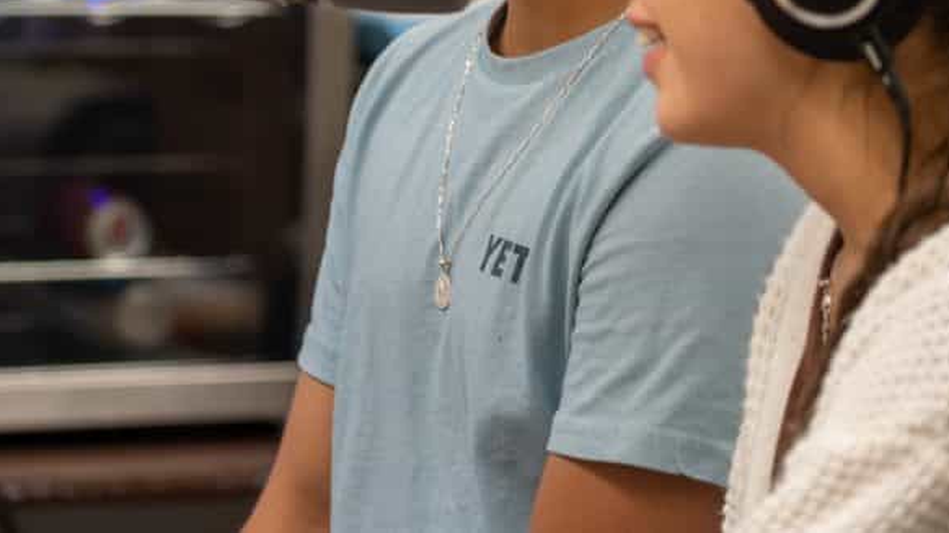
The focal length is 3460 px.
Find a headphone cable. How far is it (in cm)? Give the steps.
Location: (897, 96)
Endpoints: (878, 33), (900, 199)
Size in the image = √((900 − 878)² + (199 − 33)²) = 167 px
Actual size ≈ 7.2 cm
Depth = focal length × actual size ÷ size in the image = 3460 × 7.2 ÷ 167 = 149.2 cm
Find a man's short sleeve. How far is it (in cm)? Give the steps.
Location: (339, 230)
Endpoints: (312, 377), (390, 46)
Size in the image = √((390 − 312)² + (377 − 46)²) = 340 px
Actual size ≈ 19.0 cm
Depth = focal length × actual size ÷ size in the image = 3460 × 19.0 ÷ 340 = 193.4 cm
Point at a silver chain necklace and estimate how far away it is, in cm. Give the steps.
Location: (506, 167)
Endpoints: (432, 303), (620, 17)
Size in the image = √((620 − 432)² + (303 − 17)²) = 342 px
Actual size ≈ 17.7 cm
Depth = focal length × actual size ÷ size in the image = 3460 × 17.7 ÷ 342 = 179.1 cm
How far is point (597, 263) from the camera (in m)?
1.69
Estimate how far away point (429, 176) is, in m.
1.85
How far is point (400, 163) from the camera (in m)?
1.89
